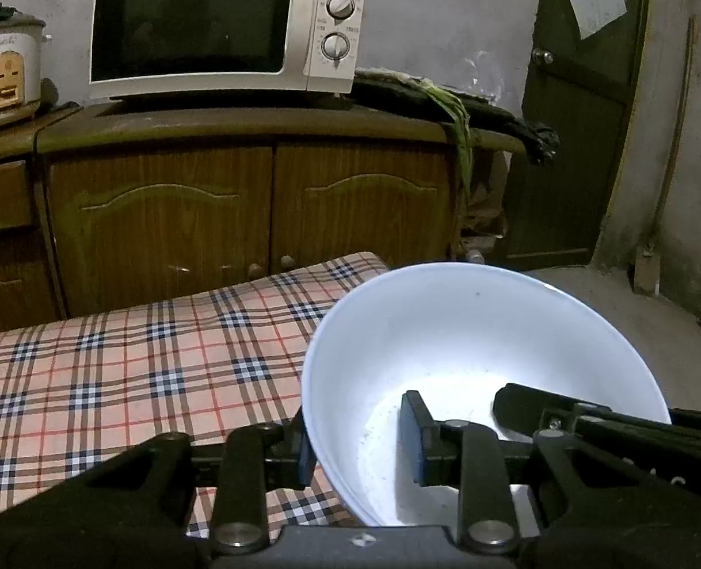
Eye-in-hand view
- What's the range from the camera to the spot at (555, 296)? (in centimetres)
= 17.2
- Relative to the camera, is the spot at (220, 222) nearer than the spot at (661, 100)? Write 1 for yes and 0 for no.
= 1
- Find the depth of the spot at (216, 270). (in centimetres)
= 71.9
